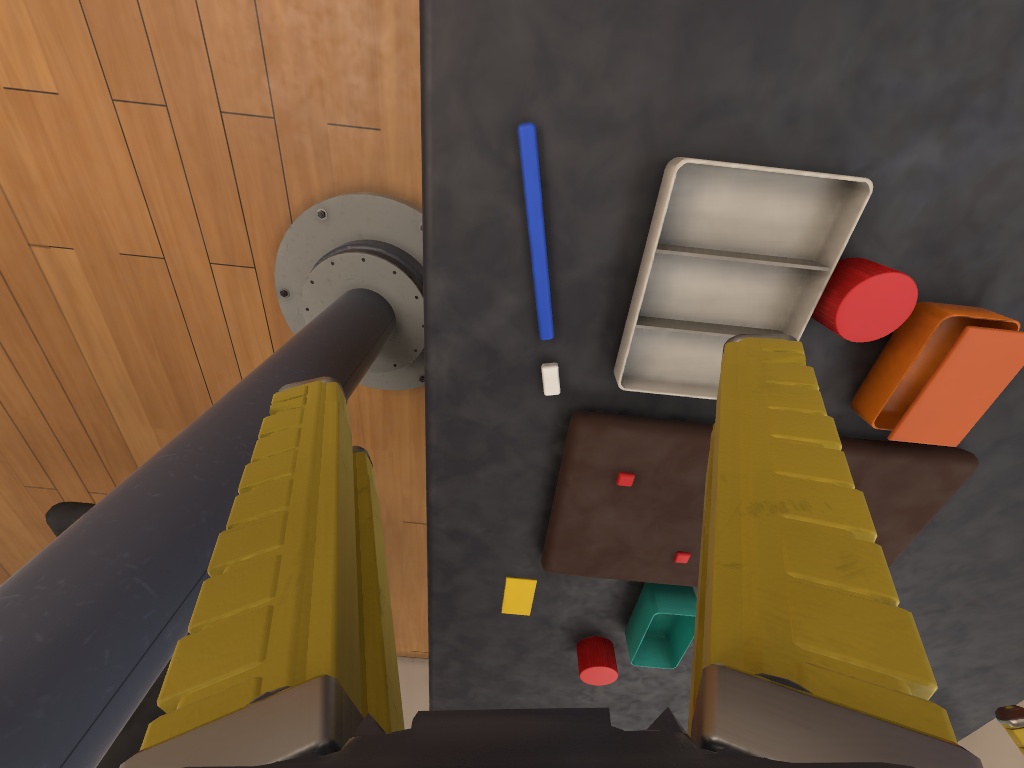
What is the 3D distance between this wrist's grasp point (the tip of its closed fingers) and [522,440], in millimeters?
334

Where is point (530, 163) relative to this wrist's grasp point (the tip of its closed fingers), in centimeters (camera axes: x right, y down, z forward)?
(0.8, -18.1, 17.8)

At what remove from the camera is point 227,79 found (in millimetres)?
907

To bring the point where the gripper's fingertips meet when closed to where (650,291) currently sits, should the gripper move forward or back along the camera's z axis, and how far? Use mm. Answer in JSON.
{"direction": "forward", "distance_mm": 233}

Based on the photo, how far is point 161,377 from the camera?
1.309m

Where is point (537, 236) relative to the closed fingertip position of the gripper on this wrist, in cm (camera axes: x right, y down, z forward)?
(1.5, -13.4, 20.6)

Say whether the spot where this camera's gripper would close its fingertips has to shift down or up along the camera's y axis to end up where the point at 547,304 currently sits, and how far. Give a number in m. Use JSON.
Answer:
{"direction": "up", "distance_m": 0.082}

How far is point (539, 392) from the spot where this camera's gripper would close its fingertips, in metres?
0.297

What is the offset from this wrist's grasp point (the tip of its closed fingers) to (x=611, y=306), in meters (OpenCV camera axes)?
(0.087, -0.082, 0.244)

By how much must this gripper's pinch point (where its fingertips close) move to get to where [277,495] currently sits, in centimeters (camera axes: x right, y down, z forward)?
(-5.7, 1.5, -5.6)

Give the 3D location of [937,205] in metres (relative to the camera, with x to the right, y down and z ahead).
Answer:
(0.345, -0.145, 0.338)

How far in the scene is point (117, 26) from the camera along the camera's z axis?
0.867 meters

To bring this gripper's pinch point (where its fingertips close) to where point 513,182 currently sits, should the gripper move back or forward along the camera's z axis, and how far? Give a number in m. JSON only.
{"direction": "forward", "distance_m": 0.193}

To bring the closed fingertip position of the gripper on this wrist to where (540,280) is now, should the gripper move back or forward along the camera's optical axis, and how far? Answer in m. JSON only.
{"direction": "forward", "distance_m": 0.225}

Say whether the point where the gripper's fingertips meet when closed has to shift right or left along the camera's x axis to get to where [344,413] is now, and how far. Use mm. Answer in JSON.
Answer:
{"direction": "left", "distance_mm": 59}

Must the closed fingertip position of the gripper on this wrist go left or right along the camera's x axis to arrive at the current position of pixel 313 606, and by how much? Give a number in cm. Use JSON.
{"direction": "left", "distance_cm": 3.9}

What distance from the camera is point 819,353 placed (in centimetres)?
40.8

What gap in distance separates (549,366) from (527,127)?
205 mm
